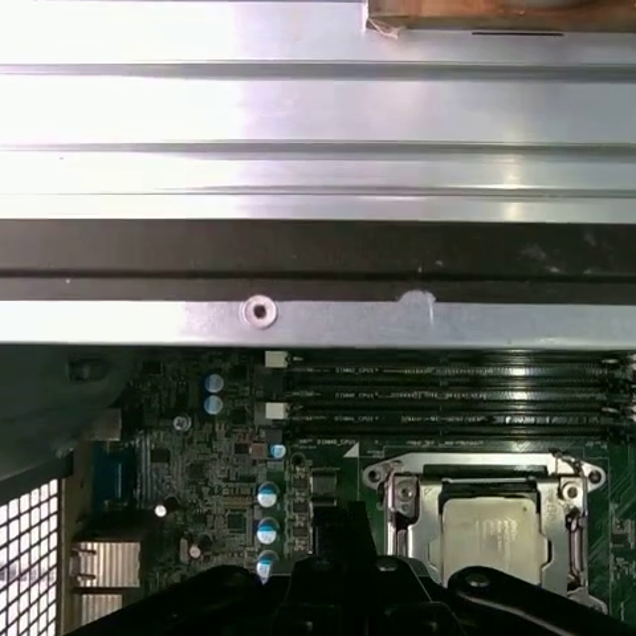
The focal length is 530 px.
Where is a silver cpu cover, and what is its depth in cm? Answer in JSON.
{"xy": [502, 510], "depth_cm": 21.3}
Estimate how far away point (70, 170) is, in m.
0.26
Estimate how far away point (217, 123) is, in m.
0.26
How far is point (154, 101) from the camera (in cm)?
25.5
